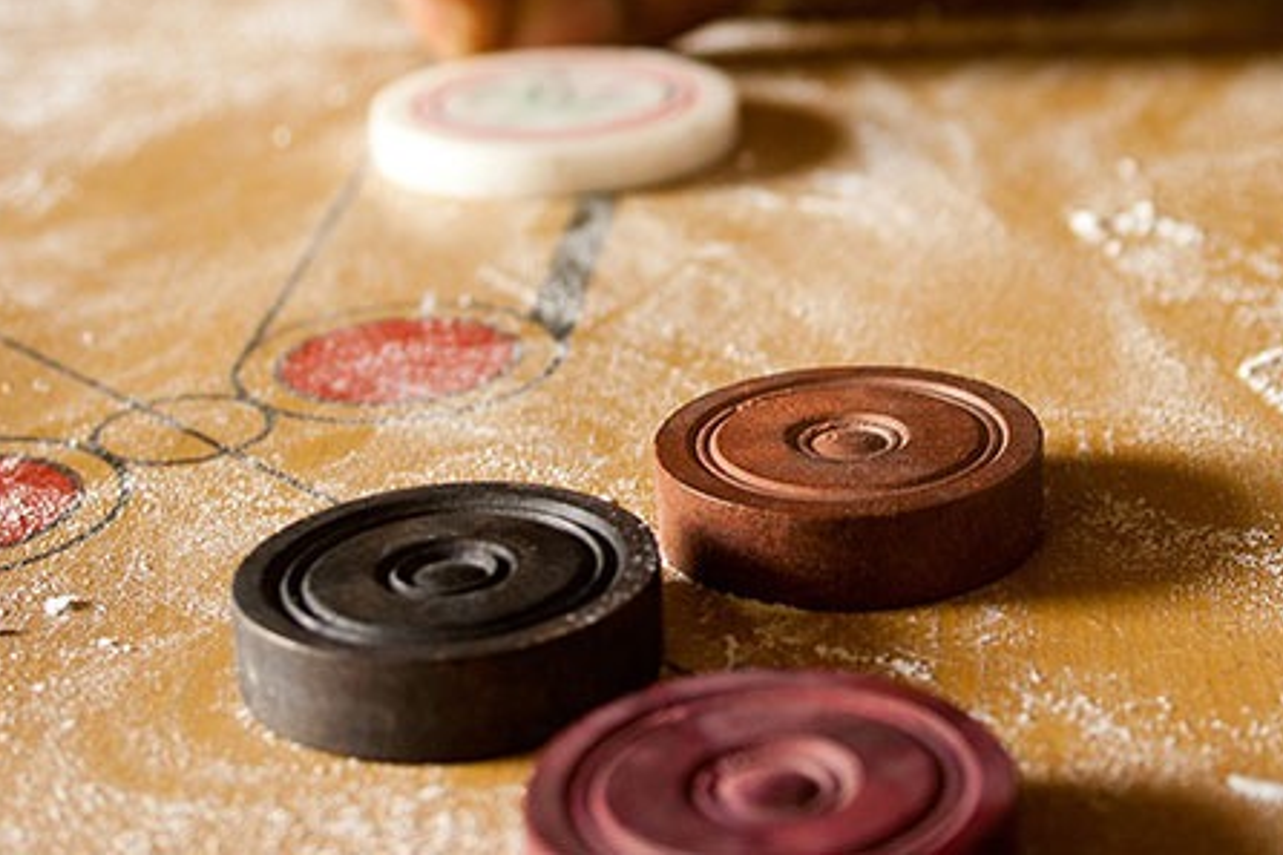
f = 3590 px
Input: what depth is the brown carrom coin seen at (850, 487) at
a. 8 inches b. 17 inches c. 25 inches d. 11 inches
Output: d.
